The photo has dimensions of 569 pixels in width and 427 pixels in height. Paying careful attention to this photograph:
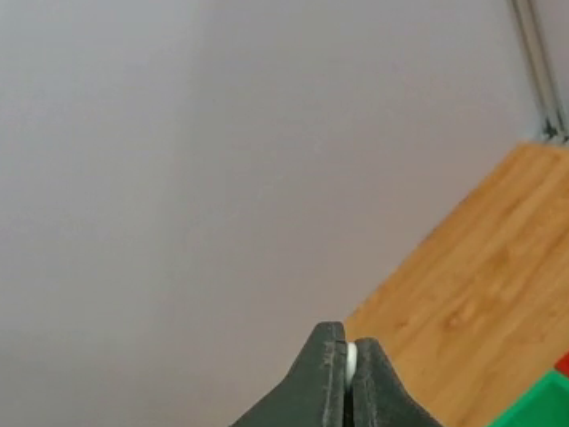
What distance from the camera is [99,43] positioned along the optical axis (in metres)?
0.709

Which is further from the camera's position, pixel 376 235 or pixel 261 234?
pixel 376 235

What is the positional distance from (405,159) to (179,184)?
1.115 feet

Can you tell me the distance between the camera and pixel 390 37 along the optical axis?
2.992 ft

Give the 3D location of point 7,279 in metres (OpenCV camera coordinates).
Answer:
(-0.269, 0.065, 0.699)

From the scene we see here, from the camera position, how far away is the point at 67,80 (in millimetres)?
700

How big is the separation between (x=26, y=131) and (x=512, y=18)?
0.717 metres

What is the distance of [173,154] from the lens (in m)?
0.772

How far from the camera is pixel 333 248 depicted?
92.3 centimetres

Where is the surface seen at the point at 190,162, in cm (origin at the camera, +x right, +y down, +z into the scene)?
(-10.1, -5.5, 78.7)

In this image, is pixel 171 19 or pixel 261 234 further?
pixel 261 234

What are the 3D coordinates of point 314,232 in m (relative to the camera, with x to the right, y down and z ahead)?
(0.040, 0.026, 0.900)

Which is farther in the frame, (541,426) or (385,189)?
(385,189)

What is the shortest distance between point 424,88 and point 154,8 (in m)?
0.400

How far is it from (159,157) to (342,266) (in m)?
0.305

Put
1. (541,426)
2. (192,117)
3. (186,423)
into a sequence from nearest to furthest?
(541,426) → (192,117) → (186,423)

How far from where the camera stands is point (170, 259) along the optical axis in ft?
2.598

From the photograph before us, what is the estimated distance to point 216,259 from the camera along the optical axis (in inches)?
32.51

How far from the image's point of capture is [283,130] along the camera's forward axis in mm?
847

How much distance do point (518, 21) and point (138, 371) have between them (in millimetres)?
740

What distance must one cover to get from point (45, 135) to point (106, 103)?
0.222 feet

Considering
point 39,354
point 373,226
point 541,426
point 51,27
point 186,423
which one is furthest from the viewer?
point 373,226

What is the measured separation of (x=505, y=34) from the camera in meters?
1.034
